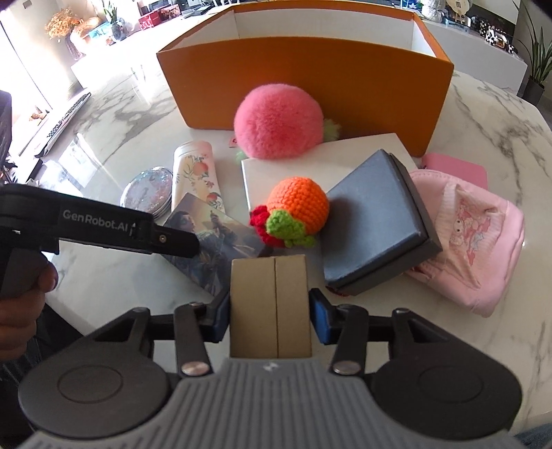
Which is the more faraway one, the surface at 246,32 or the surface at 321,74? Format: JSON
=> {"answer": "surface at 246,32"}
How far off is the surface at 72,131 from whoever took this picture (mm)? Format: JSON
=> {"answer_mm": 414}
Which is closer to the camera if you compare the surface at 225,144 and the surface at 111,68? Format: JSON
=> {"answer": "surface at 225,144"}
